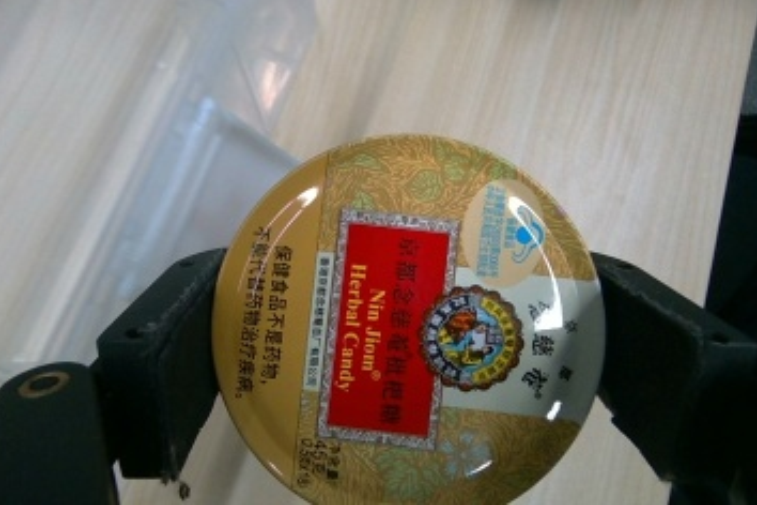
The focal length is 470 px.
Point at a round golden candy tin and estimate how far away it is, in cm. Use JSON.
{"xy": [409, 341], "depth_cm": 7.9}
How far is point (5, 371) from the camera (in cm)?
21.5
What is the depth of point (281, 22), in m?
0.26
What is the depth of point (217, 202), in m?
0.23
